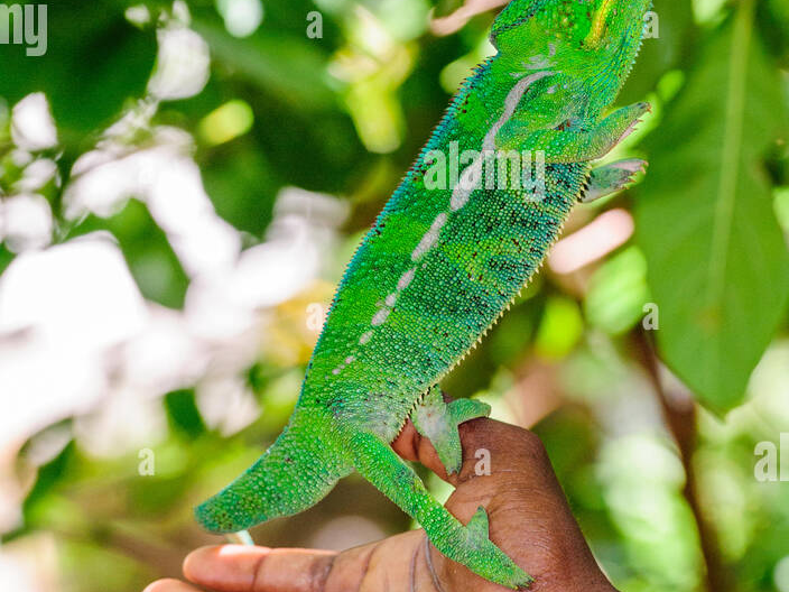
The spot at (293,158) — depth in inches? No need to be exact.

Roughly 22 in

The large green leaf @ (717,219) — depth in inches? No need to be exact.

Roughly 18 in

The spot at (321,423) — depth in inches? No need to be exact.

Roughly 15 in

The spot at (448,43) — depth in inches? No need to be exact.

Roughly 24 in

The spot at (263,584) — depth in inches? No need to be exact.

Roughly 21 in

Estimate the distance that separates the large green leaf @ (717,219) and the spot at (321,423). (in inches) No need to be exact.

Roughly 6 in

need distance the spot at (293,158) to the spot at (263,584)
(in inches) No need to be exact.

Roughly 6 in

